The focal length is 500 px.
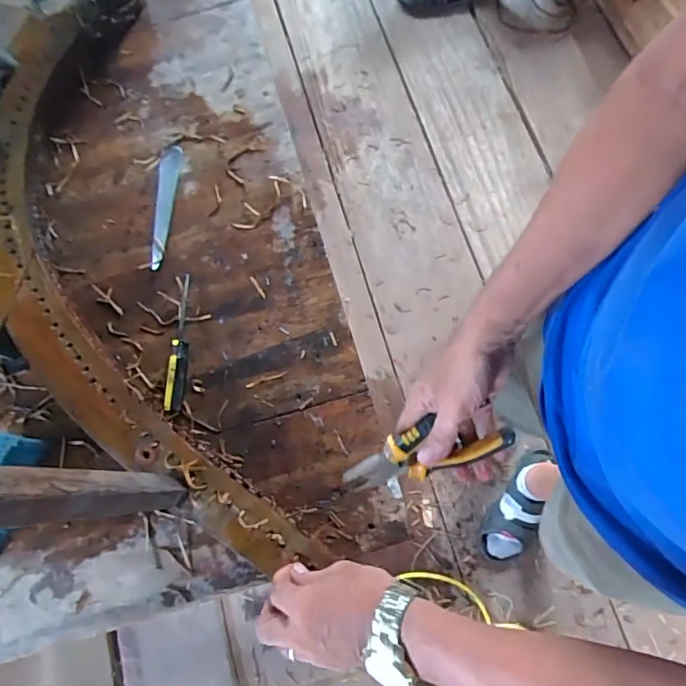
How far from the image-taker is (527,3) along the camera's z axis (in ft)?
5.161

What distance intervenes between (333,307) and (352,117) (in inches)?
43.28

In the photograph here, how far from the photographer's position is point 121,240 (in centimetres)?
65.5

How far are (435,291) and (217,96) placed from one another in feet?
2.626

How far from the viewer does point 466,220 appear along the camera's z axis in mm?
1395

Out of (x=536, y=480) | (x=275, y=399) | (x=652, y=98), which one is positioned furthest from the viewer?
(x=536, y=480)

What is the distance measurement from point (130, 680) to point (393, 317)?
3.395 ft

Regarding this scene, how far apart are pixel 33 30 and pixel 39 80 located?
0.322ft

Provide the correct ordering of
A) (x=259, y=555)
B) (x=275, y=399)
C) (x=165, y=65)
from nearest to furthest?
(x=259, y=555), (x=275, y=399), (x=165, y=65)

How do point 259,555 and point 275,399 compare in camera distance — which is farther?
point 275,399

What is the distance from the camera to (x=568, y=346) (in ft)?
1.428

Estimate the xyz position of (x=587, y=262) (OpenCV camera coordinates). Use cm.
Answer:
(19.7, -6.5, 40.4)

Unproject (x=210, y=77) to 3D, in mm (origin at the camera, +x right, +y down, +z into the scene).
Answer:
(-190, -379, 715)

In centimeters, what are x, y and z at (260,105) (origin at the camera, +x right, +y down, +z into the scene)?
(-11.5, -32.9, 69.4)

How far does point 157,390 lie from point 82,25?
1.755 feet

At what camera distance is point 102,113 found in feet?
2.369

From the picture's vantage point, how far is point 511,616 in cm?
112.9

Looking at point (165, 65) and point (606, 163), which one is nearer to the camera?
point (606, 163)

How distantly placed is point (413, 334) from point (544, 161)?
24.79 inches

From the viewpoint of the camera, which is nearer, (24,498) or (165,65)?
(24,498)

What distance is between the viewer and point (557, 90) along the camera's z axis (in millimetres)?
1462

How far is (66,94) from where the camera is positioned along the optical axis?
71.5 centimetres

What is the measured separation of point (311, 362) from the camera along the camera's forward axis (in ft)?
1.951
